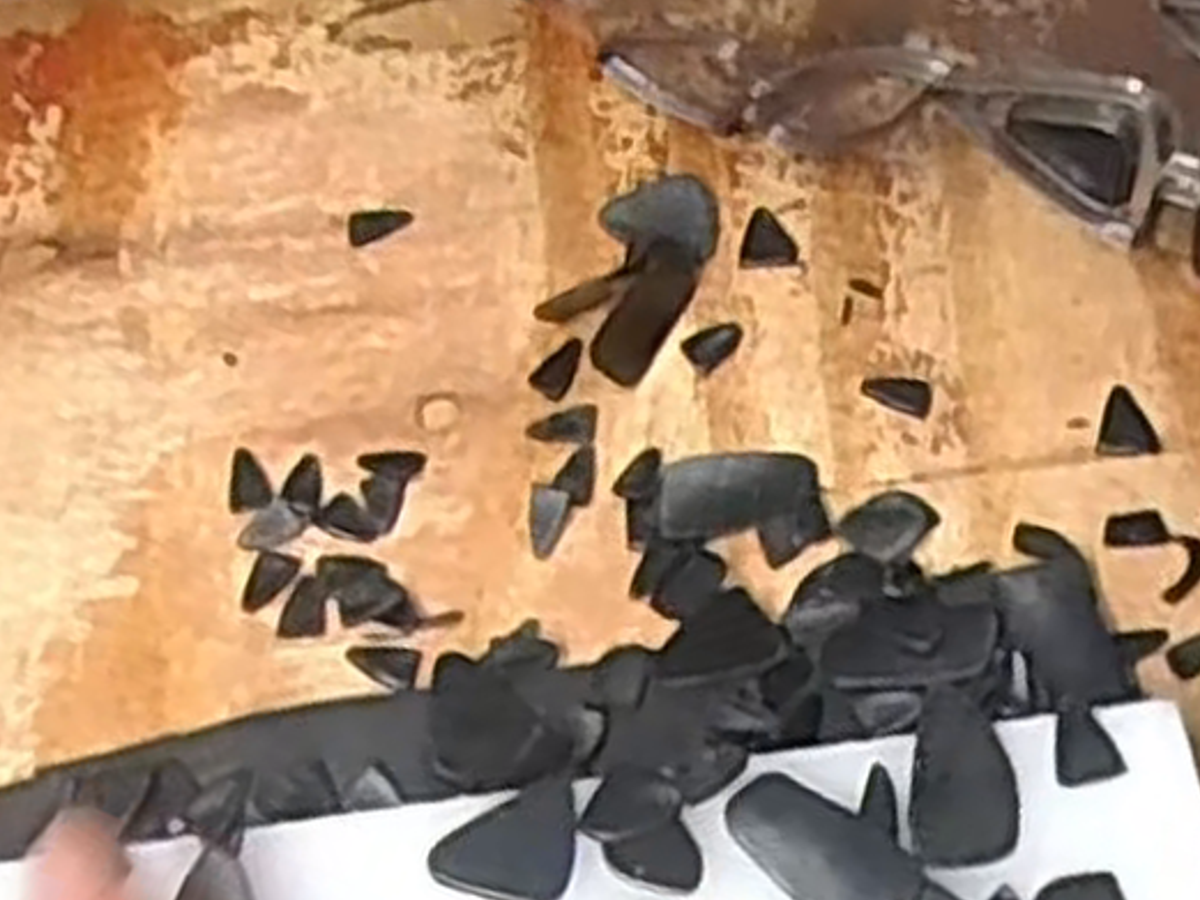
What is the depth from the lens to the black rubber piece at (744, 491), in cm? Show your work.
Opposite edges: (648, 508), (819, 487)
Real size parallel to the image plane ~ 4.1 cm
Size in the image = sqrt((819 - 648)**2 + (508 - 487)**2) = 172 px
Focal length ~ 1780 px
Depth = focal length * real size / size in the image = 1780 * 4.1 / 172 = 42.4 cm
